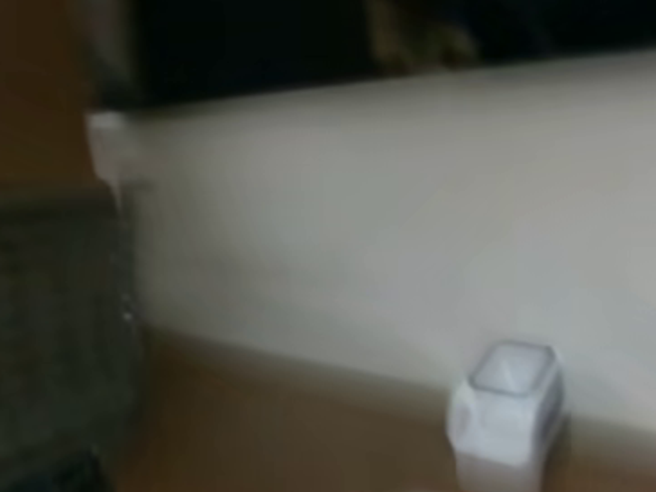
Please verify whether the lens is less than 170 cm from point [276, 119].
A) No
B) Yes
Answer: B
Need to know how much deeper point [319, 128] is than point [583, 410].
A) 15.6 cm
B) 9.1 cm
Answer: A
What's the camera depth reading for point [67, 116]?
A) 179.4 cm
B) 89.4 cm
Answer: B
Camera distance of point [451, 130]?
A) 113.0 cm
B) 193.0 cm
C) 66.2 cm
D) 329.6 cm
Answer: C
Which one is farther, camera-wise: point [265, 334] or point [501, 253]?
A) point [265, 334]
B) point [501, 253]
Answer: A
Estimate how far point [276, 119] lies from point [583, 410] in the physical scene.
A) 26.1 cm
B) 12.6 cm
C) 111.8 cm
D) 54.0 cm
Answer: D
